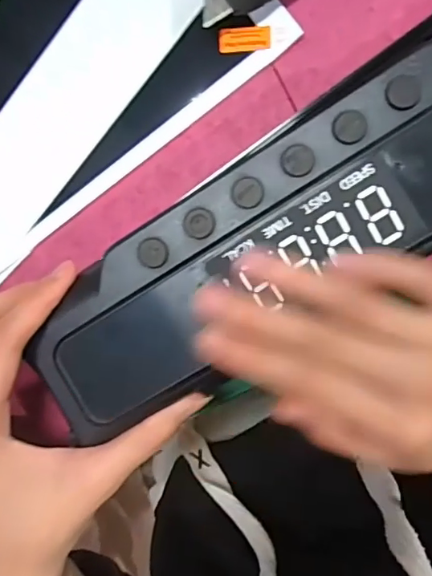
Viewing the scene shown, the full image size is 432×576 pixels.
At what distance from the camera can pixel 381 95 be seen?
0.619ft

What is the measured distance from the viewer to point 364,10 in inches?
8.66

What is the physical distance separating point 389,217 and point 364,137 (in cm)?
3.1

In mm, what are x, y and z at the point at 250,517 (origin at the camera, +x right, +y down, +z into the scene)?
(23, 154, 351)

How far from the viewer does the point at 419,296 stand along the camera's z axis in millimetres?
187

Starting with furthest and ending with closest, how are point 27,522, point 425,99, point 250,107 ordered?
point 250,107 → point 27,522 → point 425,99

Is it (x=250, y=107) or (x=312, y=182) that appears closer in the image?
(x=312, y=182)

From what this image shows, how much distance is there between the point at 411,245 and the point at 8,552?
19.8cm

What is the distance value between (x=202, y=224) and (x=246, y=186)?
2.2cm

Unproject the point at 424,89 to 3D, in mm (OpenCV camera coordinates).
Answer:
(76, -72, 187)

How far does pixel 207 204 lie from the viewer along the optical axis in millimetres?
201

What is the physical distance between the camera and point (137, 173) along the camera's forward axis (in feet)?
0.78

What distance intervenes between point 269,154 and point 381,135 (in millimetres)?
42

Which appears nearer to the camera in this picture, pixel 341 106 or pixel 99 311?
pixel 341 106

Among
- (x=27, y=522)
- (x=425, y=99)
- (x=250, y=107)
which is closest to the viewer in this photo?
(x=425, y=99)

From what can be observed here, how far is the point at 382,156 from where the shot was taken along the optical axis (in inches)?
7.47

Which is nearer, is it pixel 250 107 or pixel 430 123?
pixel 430 123

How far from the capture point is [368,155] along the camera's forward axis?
7.50 inches

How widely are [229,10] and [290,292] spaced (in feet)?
0.40

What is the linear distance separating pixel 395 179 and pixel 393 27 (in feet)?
0.25

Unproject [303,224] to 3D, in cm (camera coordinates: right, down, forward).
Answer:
(3.3, -2.4, 19.6)

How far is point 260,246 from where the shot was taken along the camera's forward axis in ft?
0.65

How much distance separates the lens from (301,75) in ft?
0.74
